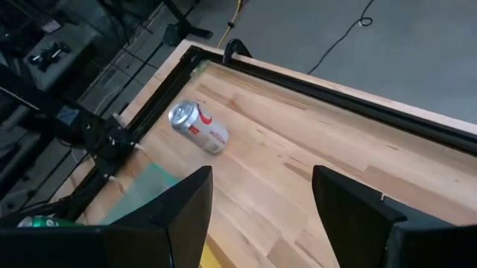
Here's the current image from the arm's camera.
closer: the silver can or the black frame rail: the silver can
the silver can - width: 6.0 centimetres
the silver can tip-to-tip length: 12.4 centimetres
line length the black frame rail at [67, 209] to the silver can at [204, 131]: 47.6 centimetres
